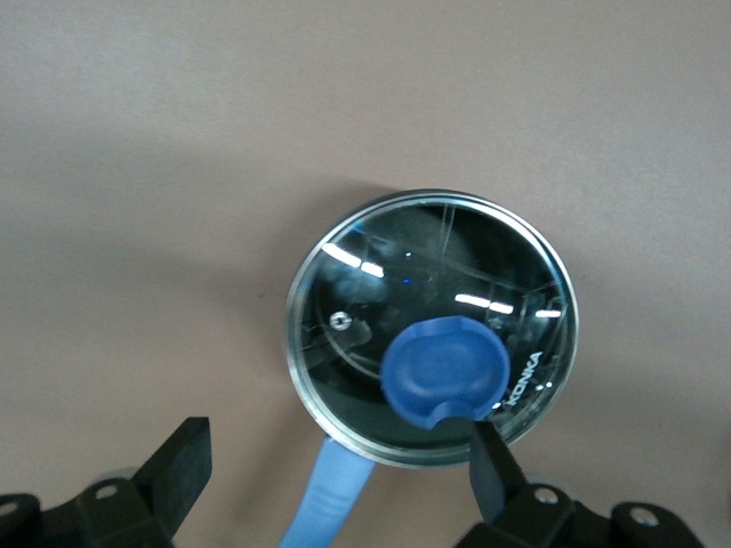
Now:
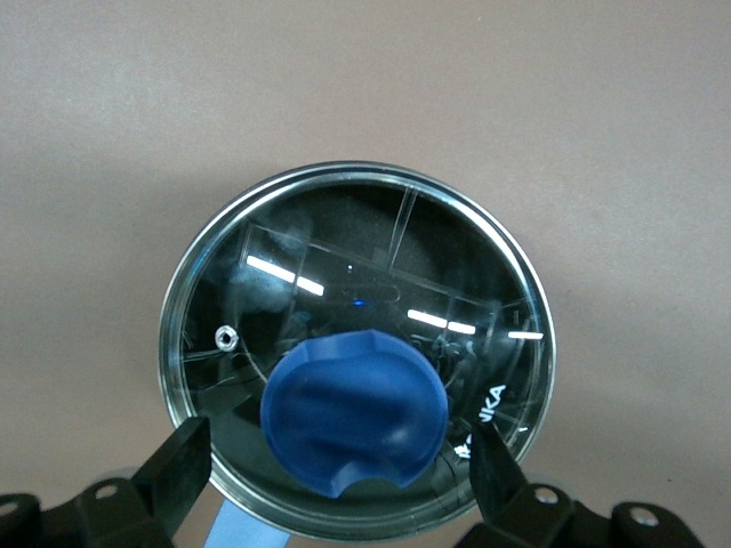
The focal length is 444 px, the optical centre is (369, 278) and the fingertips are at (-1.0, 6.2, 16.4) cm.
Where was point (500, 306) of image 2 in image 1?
[531, 290]
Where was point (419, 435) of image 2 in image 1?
[489, 386]
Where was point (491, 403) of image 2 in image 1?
[531, 365]
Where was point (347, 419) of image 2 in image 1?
[440, 376]
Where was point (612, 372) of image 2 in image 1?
[619, 340]
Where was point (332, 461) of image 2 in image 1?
[429, 405]
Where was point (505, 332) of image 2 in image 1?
[534, 311]
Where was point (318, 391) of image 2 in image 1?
[421, 357]
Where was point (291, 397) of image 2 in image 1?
[403, 362]
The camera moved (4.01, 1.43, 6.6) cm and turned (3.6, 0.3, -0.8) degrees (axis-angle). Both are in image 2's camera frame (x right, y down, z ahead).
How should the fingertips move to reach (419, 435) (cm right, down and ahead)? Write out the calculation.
In image 1: (489, 386)
Lens distortion: small
Corrected for the turn = (489, 386) rotated by (-3.6, -0.3, 0.8) degrees = (487, 418)
Disparity in x = 487 - 419 = 68 px
Pixels from centre = 487 - 369 = 118 px
Depth = (focal length * move right - pixels from centre * move ahead) / disparity = (444 * 4.01 - 118 * 6.6) / 68 = (1780.44 - 778.8) / 68 = 1001.64 / 68 = 14.7 cm
Right of the camera = (x - centre x) * depth / focal length = (419 - 369) * 14.7 / 444 = 1.7 cm
Down from the camera = (y - centre y) * depth / focal length = (435 - 278) * 14.7 / 444 = 5.2 cm
From the fingertips = (right, down, depth) - fingertips = (1.7, 5.2, 14.7) - (-1.0, 6.2, 16.4) = (2.7, -1.0, -1.7) cm
Between the fingers? maybe
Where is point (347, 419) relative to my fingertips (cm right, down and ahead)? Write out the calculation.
In image 1: (440, 376)
Lens distortion: small
Corrected for the turn = (440, 376) rotated by (-3.6, -0.3, 0.8) degrees = (437, 407)
Disparity in x = 437 - 347 = 90 px
Pixels from centre = 437 - 369 = 68 px
Depth = (focal length * move right - pixels from centre * move ahead) / disparity = (444 * 4.01 - 68 * 6.6) / 90 = (1780.44 - 448.8) / 90 = 1331.64 / 90 = 14.8 cm
Right of the camera = (x - centre x) * depth / focal length = (347 - 369) * 14.8 / 444 = -0.7 cm
Down from the camera = (y - centre y) * depth / focal length = (419 - 278) * 14.8 / 444 = 4.7 cm
From the fingertips = (right, down, depth) - fingertips = (-0.7, 4.7, 14.8) - (-1.0, 6.2, 16.4) = (0.3, -1.5, -1.6) cm
Between the fingers? maybe
